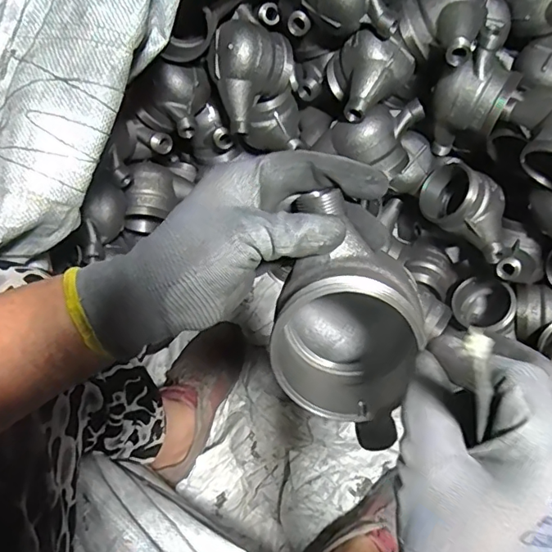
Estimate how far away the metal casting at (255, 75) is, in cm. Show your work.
Opposite edges: (242, 10), (242, 134)
Real size ~ 15.4 cm
Size in pixels = 134 - 10 = 124 px
Focal length ~ 510 px
Distance from the camera = focal length * real size / size in pixels = 510 * 15.4 / 124 = 63.3 cm
